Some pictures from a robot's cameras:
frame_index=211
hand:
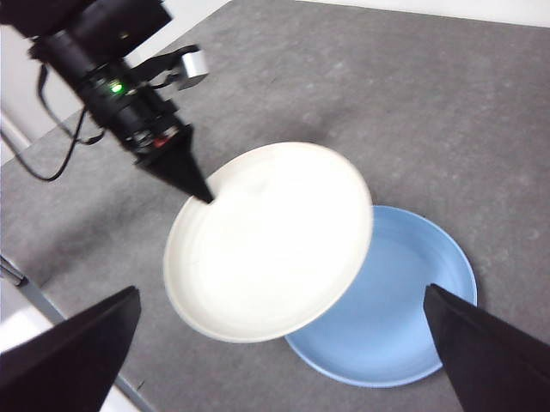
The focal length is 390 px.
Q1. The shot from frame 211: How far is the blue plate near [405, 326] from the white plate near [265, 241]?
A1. 16.1 centimetres

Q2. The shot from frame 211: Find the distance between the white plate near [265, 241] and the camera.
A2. 35.4 centimetres

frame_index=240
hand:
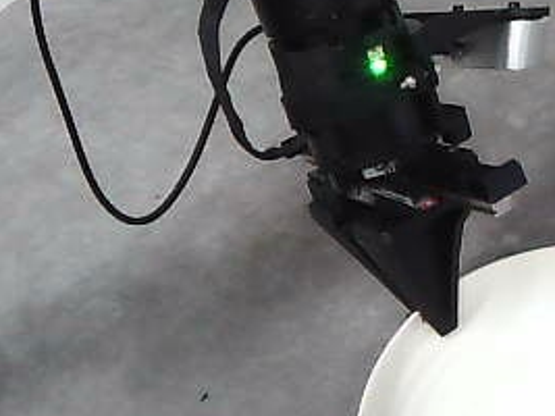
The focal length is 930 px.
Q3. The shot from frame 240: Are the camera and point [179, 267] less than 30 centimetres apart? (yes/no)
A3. no

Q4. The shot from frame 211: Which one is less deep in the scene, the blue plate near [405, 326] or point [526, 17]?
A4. the blue plate near [405, 326]

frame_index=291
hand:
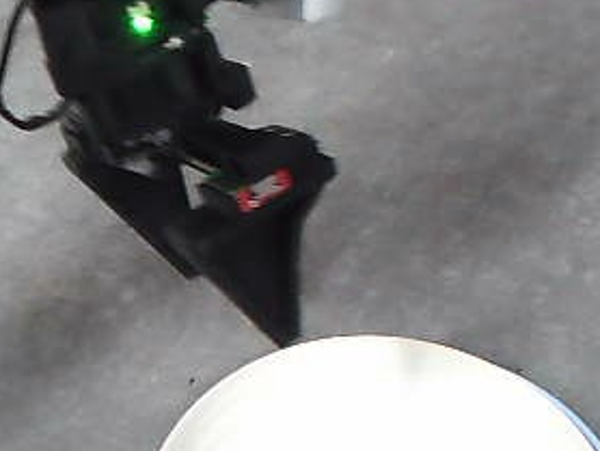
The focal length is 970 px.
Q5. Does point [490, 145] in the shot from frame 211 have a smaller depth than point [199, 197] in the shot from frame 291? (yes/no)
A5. no

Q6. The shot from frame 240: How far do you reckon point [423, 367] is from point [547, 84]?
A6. 24.5 centimetres

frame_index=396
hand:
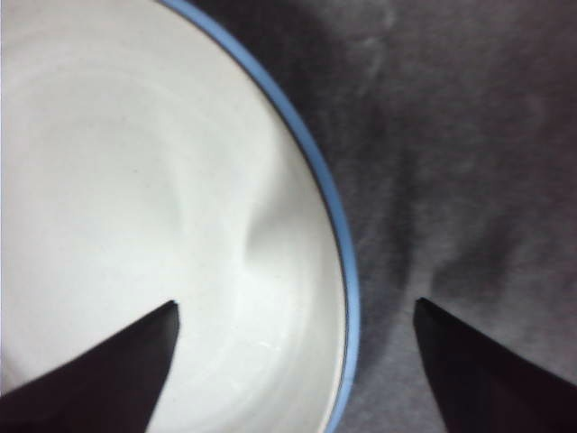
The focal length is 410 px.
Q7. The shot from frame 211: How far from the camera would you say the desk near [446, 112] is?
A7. 55.3 centimetres

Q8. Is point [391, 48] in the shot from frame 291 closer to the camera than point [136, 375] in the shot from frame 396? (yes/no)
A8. no

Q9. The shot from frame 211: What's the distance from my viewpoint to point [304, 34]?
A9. 77.4 centimetres

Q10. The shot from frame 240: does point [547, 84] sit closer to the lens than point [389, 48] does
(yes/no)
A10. no

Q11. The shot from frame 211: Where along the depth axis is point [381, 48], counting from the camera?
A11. 68.7 centimetres

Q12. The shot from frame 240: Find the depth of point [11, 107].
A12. 77.1 centimetres

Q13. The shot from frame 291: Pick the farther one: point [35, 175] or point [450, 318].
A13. point [35, 175]

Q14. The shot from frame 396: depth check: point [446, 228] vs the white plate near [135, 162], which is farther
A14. the white plate near [135, 162]

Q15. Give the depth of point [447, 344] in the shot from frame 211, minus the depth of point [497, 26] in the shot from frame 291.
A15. -59.4 centimetres

